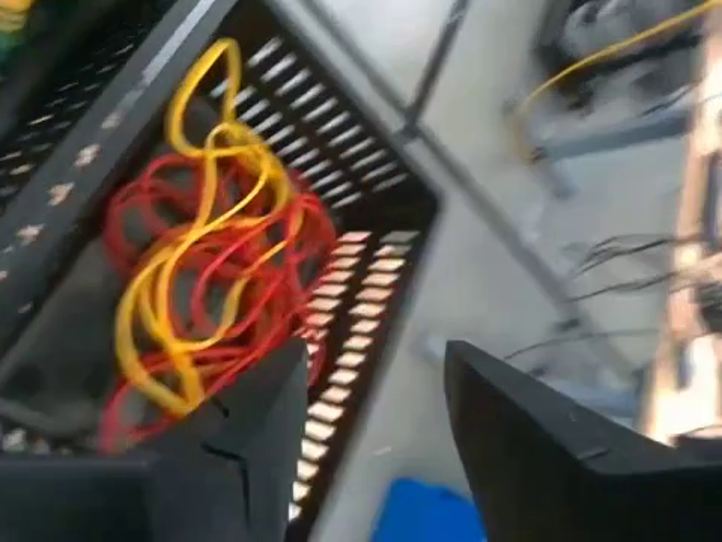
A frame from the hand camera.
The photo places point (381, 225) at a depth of 0.7 ft.
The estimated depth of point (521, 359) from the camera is 7.0 ft.
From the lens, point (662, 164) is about 9.7 ft away.
